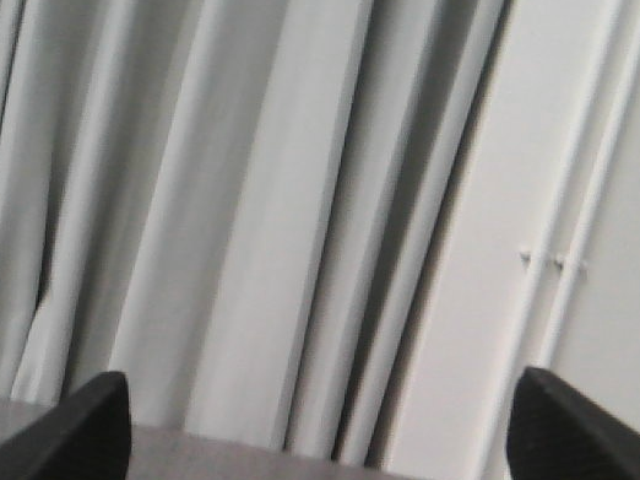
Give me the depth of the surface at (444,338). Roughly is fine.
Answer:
around 80 centimetres
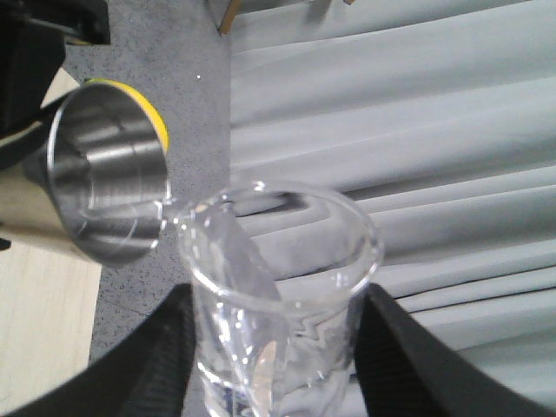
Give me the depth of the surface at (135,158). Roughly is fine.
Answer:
around 12 centimetres
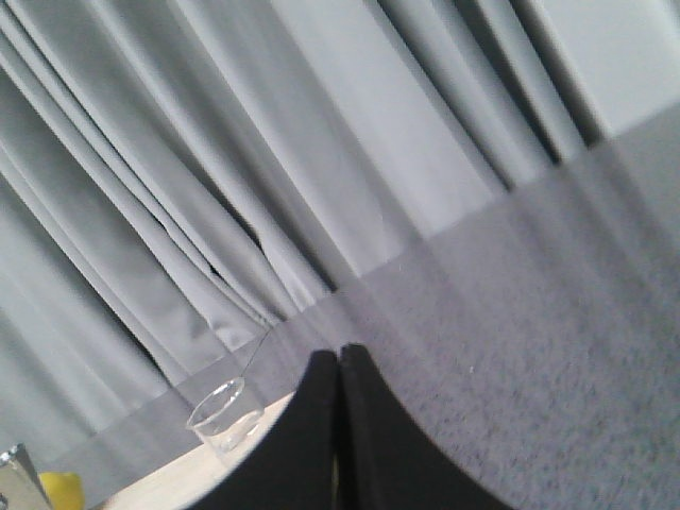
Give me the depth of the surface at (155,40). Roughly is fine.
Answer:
around 72 centimetres
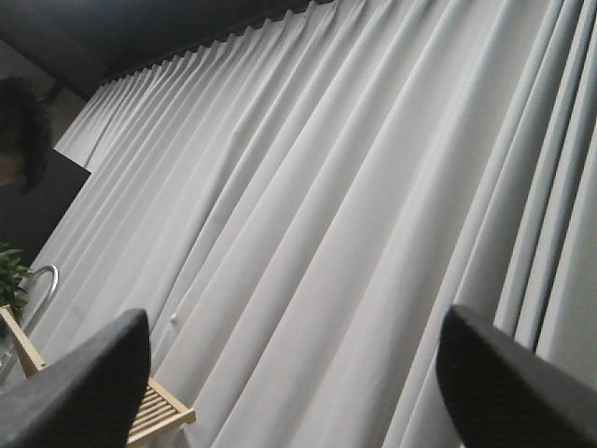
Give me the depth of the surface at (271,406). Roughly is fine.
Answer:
around 90 centimetres
